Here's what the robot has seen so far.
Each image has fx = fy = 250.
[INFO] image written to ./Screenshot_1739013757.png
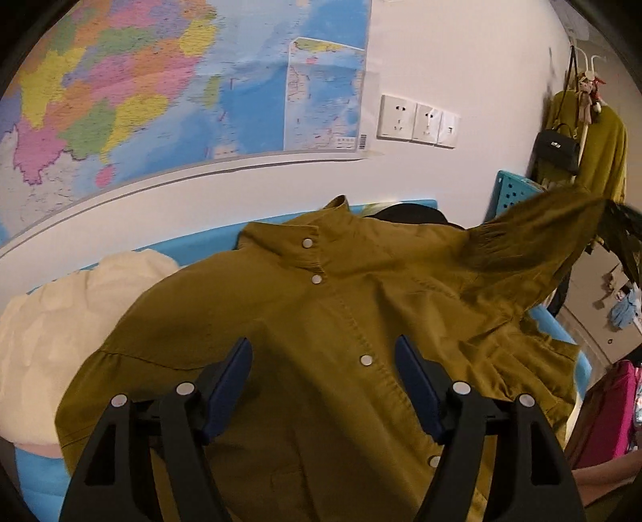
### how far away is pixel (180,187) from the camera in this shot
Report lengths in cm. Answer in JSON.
{"estimate_cm": 32.9}

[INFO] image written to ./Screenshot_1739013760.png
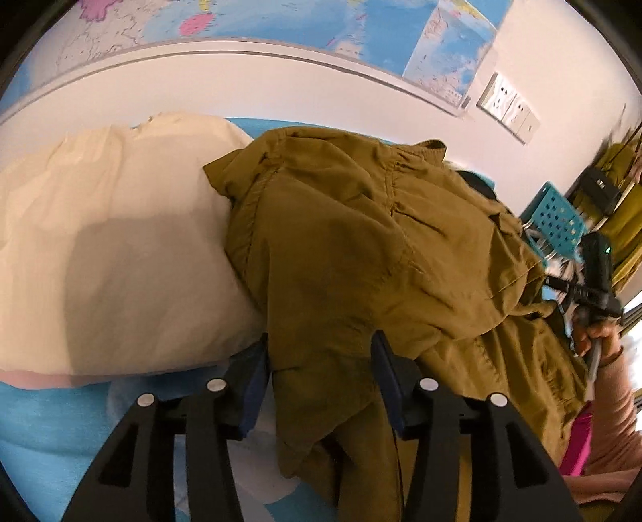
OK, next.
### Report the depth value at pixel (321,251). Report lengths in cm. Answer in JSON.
{"estimate_cm": 12.8}

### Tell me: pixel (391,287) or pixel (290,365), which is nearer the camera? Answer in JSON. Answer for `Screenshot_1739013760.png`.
{"estimate": "pixel (290,365)"}

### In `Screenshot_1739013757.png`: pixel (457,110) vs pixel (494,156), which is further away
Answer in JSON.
{"estimate": "pixel (494,156)"}

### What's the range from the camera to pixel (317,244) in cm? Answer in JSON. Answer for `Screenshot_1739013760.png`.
{"estimate_cm": 12.9}

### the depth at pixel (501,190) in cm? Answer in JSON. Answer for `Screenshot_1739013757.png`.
{"estimate_cm": 68.2}

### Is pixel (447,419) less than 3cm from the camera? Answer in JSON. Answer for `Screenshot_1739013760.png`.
{"estimate": false}

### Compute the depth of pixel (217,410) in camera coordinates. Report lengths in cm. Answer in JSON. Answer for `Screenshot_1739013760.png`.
{"estimate_cm": 6.2}

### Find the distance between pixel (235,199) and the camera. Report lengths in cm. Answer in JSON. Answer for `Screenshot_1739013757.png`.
{"estimate_cm": 38.8}

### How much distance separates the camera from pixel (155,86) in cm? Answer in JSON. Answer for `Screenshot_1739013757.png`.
{"estimate_cm": 21.3}

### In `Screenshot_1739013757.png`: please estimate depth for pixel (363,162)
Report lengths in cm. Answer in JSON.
{"estimate_cm": 44.0}

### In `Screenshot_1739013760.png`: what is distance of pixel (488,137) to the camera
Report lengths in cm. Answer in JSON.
{"estimate_cm": 40.5}

